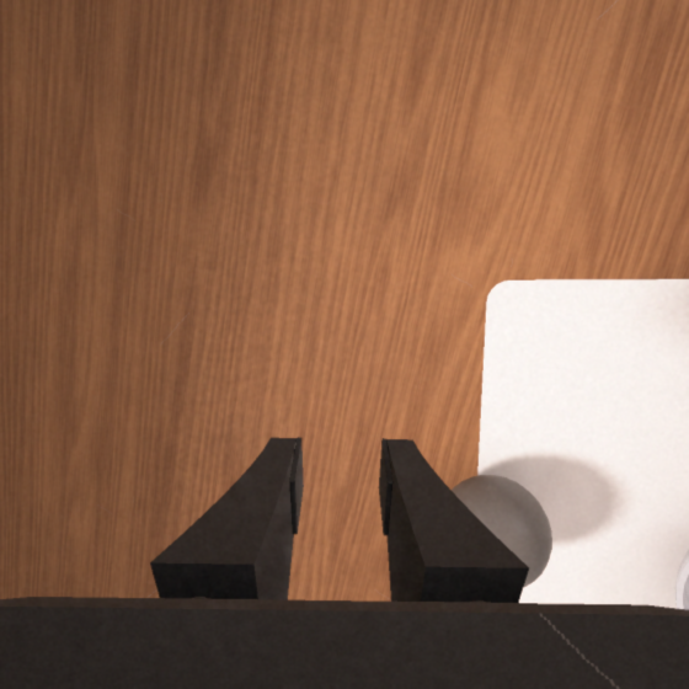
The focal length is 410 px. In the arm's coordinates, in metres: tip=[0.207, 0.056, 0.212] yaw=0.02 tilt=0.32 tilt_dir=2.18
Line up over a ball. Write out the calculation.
Ball: at (511, 518)
Going straight down, the gripper lands at: (385, 356)
Gap right in the picture ≈ 0.066 m
Gap up in the picture ≈ -0.066 m
Picture right, in the arm's axes = (cos(yaw), sin(yaw)) = (cos(0.02), sin(0.02)) = (1.000, 0.020)
Picture up, in the arm's axes = (-sin(yaw), cos(yaw)) = (-0.020, 1.000)
Move = gap right · picture right + gap up · picture up = 0.066 · (1.000, 0.020) + (-0.066) · (-0.020, 1.000) = (0.067, -0.065) m
Target = tip + move = (0.207, 0.056) + (0.067, -0.065) = (0.274, -0.009) m
Distance to move = √(0.067² + (-0.065)²) = 0.093 m
Lined up already (within 0.02 m)? 0.093 ≥ 0.02, so no
